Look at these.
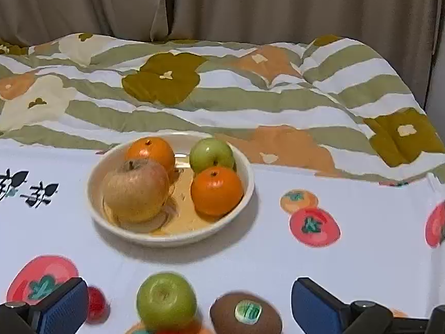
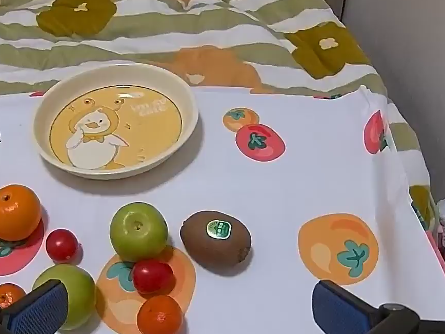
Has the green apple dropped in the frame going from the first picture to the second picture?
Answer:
No
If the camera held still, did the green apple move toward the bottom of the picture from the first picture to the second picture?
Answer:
No
